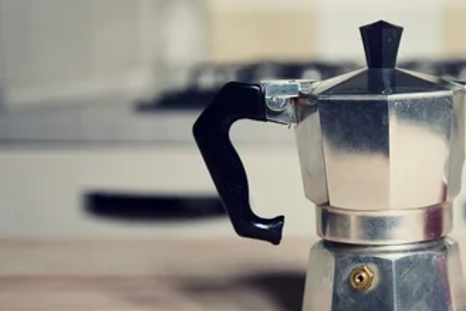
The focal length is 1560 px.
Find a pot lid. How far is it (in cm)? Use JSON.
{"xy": [382, 70], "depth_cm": 79.4}
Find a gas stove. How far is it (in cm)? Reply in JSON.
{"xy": [324, 70], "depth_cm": 176.1}
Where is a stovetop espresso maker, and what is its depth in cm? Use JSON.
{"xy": [367, 198], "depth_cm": 77.7}
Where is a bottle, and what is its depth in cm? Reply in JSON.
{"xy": [179, 0], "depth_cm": 197.2}
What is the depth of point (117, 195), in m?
1.51
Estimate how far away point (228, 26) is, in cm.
200.6
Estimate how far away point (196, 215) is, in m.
1.51
